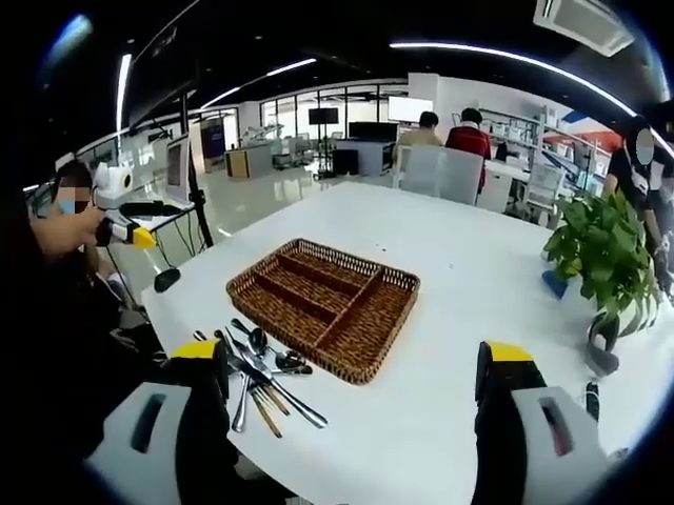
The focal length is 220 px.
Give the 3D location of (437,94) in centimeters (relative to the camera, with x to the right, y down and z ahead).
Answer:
(207.8, -354.4, 403.9)

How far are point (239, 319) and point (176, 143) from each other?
71.0cm

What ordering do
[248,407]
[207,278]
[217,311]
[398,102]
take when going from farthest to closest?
[398,102], [207,278], [217,311], [248,407]

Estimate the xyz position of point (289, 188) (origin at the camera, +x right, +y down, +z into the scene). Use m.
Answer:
(-1.133, -1.058, 4.004)

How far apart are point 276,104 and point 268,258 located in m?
7.01

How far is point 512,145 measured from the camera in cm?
363.7

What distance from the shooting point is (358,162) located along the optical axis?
14.559ft

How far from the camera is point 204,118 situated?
16.098 feet

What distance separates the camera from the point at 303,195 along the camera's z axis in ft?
11.97

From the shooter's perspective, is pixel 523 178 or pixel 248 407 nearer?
pixel 248 407

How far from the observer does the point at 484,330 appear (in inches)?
14.62

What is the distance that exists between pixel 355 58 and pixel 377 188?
4371 millimetres

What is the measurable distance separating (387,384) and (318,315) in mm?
183

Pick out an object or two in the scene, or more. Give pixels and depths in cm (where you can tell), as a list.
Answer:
- empty wicker tray (321, 300)
- potted plant (606, 253)
- white table (474, 274): 53.5 cm

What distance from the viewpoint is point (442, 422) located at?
0.745ft

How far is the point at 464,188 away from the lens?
3.528 ft

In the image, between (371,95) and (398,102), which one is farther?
(371,95)

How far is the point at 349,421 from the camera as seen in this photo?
0.24 meters
